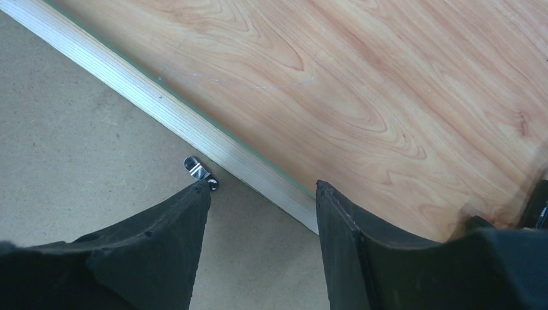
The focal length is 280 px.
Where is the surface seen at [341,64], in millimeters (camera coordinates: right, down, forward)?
(41, -51, 161)

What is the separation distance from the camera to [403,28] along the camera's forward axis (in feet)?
0.53

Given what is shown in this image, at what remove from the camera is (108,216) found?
0.15 meters

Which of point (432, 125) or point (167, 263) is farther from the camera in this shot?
point (432, 125)

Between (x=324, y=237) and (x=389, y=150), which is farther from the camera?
(x=389, y=150)

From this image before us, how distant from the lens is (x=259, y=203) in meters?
0.16

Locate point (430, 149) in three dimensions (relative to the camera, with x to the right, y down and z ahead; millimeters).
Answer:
(99, -2, 172)

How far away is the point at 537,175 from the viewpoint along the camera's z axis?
0.18 m

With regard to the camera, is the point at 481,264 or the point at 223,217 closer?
the point at 481,264

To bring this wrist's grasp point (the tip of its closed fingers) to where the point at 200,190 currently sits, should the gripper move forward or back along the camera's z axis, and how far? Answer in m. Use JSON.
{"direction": "back", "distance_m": 0.020}

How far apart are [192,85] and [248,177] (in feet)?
0.20

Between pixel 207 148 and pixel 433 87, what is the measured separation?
139 mm

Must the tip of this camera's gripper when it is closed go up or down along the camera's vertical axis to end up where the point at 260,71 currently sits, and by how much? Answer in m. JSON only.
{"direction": "up", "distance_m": 0.065}

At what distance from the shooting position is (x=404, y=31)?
16.1cm

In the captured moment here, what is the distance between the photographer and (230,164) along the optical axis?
14.8 cm

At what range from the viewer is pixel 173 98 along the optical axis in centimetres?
14.0

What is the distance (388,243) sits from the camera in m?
0.07

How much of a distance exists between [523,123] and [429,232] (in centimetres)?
9.1

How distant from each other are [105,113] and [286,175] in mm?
106

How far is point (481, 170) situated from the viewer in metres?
0.18

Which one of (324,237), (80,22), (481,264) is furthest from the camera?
(80,22)

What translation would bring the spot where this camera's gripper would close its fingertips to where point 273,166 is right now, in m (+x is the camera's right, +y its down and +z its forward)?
(0.007, -0.010, 0.015)

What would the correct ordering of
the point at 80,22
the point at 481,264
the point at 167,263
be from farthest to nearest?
the point at 80,22, the point at 167,263, the point at 481,264

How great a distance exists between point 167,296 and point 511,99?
8.54 inches

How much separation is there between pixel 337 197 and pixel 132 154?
11.2 cm

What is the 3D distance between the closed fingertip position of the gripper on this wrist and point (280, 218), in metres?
0.03

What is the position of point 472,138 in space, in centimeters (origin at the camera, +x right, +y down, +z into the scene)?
(12.7, -0.9, 17.3)
